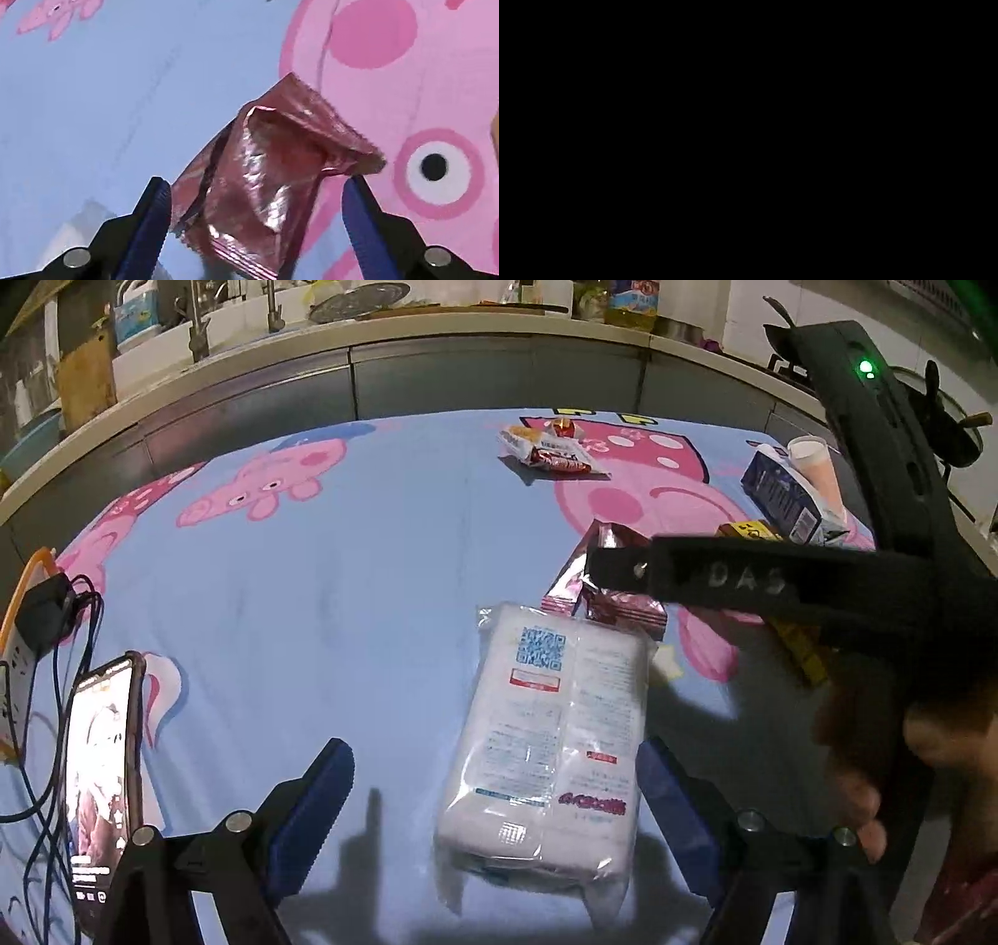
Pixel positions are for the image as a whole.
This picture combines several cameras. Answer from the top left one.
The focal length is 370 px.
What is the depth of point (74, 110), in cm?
22.4
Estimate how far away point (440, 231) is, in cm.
11.1
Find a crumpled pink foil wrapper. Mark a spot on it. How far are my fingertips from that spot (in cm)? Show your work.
Where the fingertips would meet: at (257, 196), depth: about 12.9 cm
Crumpled pink foil wrapper: at (271, 178), depth: about 12.6 cm
Forward = object depth - fingertip depth = 12.6 - 12.9 = -0.3 cm
Right of the fingertips: about 0.4 cm
Down from the fingertips: about -0.8 cm
Straight-line distance = sqrt(forward^2 + right^2 + down^2) = sqrt((-0.3)^2 + 0.4^2 + (-0.8)^2) = 0.9 cm
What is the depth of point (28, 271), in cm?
16.0
